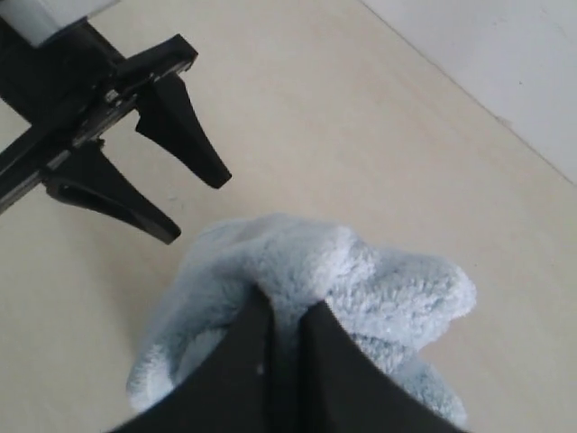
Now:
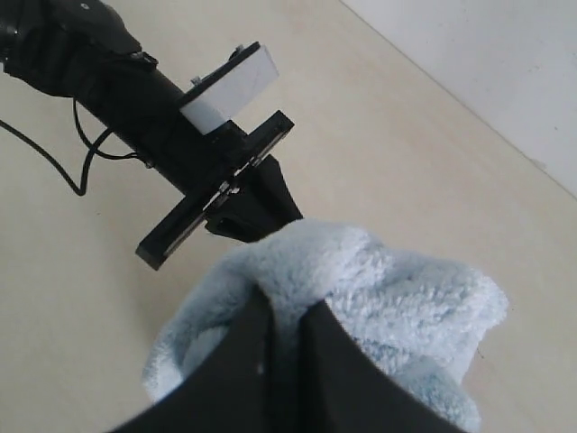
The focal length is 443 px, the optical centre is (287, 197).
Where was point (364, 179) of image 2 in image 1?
[330, 141]
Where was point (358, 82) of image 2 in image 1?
[324, 39]
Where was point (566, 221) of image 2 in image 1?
[530, 178]
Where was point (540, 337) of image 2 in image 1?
[502, 292]
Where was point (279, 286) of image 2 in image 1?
moved
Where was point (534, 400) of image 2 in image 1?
[495, 353]
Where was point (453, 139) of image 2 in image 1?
[420, 97]
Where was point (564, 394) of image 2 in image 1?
[525, 347]
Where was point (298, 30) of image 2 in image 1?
out of view
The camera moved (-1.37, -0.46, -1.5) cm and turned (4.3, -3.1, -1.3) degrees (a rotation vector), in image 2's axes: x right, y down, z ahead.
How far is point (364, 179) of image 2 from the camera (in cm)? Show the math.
Match in image 1: (330, 141)
Lens distortion: small
Without the rotation = (330, 141) rotated by (-4.3, 3.1, 1.3) degrees = (355, 176)
Parallax in x = 355 - 364 = -9 px, too small to triangulate
Depth by eye ≈ 58.6 cm
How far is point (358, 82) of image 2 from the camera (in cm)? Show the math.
Match in image 1: (324, 39)
Lens distortion: small
Without the rotation = (324, 39) rotated by (-4.3, 3.1, 1.3) degrees = (350, 76)
Parallax in x = 350 - 358 = -8 px, too small to triangulate
Depth by eye ≈ 67.6 cm
